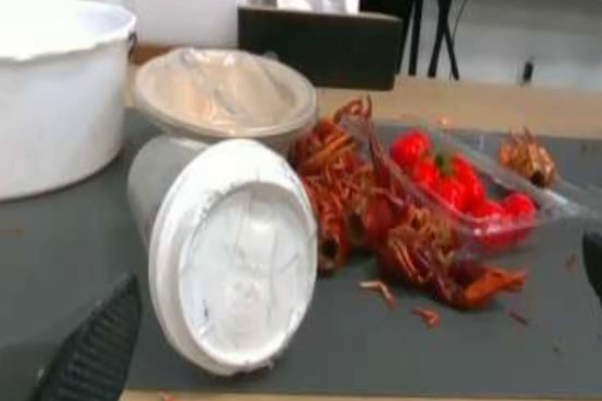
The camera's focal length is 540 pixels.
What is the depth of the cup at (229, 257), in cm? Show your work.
Real size ~ 8.1 cm
Edge pixels: (148, 257), (316, 257)
Size in pixels = 316 - 148 = 168 px
Depth = focal length * real size / size in pixels = 540 * 8.1 / 168 = 26.0 cm
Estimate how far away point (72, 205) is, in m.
0.414
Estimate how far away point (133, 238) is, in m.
0.381
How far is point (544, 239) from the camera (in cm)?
42.4
